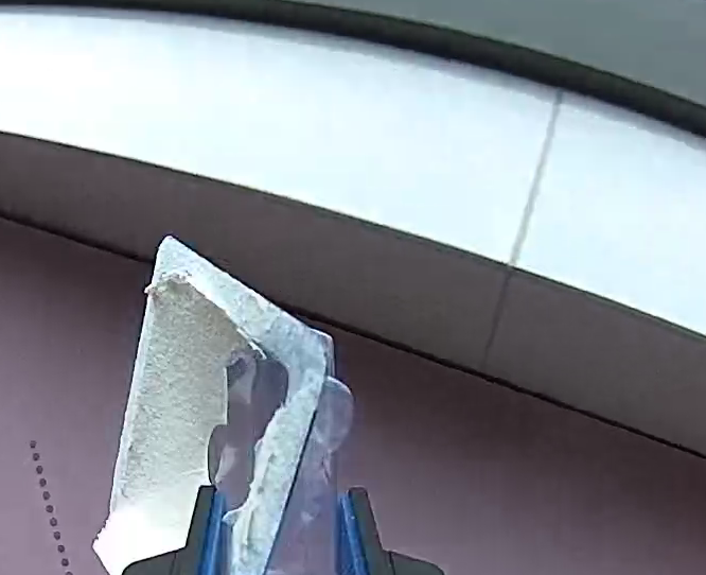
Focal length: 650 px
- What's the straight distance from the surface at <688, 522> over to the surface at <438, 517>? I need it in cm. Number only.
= 18.3
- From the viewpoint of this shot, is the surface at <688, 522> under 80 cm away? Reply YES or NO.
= YES
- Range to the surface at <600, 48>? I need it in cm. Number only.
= 32.2
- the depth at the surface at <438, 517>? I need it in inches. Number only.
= 16.3
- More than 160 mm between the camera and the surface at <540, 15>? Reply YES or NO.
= YES
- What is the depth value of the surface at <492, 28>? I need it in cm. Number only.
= 33.3
